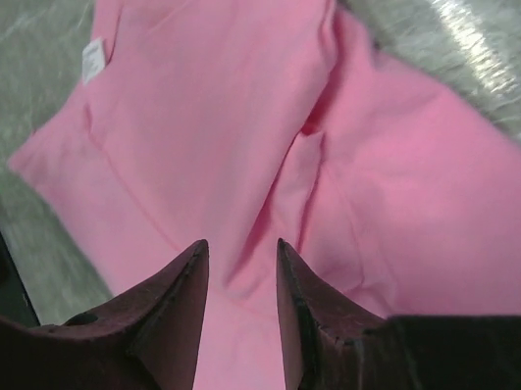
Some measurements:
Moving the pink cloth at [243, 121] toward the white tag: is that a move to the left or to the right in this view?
left
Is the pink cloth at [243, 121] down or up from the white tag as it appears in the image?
down
